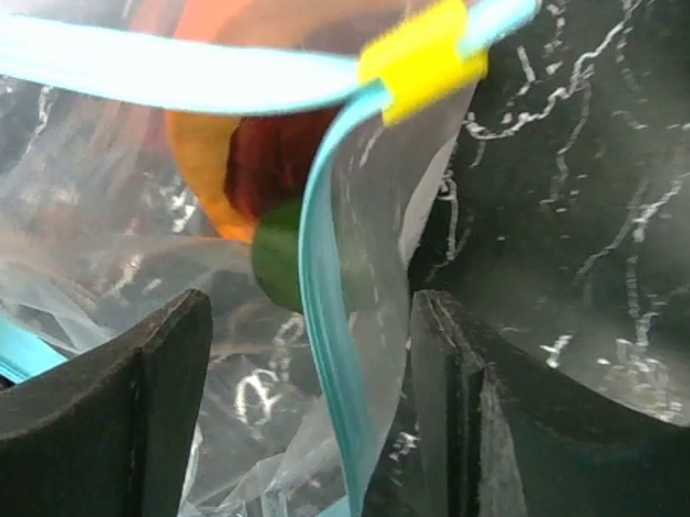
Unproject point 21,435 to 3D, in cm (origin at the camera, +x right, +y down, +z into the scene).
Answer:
(-3.3, 1.8, 6.7)

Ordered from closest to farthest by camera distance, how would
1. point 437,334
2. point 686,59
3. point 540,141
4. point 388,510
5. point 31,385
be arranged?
point 31,385, point 437,334, point 686,59, point 540,141, point 388,510

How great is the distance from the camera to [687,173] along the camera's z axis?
0.258m

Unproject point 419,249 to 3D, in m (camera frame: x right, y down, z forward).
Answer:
(0.036, -0.005, 0.322)

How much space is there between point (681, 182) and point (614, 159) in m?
0.027

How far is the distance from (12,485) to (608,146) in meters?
0.264

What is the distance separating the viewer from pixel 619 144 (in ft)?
0.890

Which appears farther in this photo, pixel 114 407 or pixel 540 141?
pixel 540 141

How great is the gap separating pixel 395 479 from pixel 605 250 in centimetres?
15.1

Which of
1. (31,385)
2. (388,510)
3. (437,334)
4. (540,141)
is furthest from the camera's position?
(388,510)

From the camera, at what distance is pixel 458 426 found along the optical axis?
3.98 inches

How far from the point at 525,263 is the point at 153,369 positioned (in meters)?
0.217

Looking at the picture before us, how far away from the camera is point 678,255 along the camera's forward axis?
0.260m

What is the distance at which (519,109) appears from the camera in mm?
294

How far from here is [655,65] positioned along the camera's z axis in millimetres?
263

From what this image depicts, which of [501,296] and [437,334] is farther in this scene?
[501,296]

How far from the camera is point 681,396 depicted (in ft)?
0.855

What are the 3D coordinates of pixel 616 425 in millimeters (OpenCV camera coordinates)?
(29, 18, 71)

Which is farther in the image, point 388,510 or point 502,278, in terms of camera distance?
point 388,510

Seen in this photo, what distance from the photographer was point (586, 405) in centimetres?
8.1

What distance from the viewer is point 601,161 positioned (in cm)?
27.5

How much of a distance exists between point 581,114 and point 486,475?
0.229 meters
